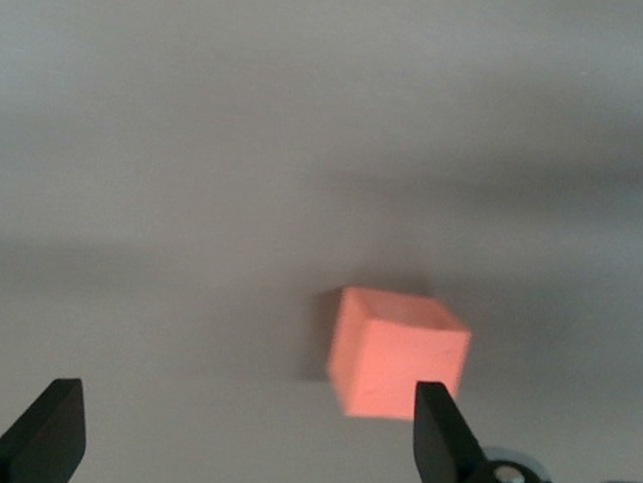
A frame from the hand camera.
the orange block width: 83 mm
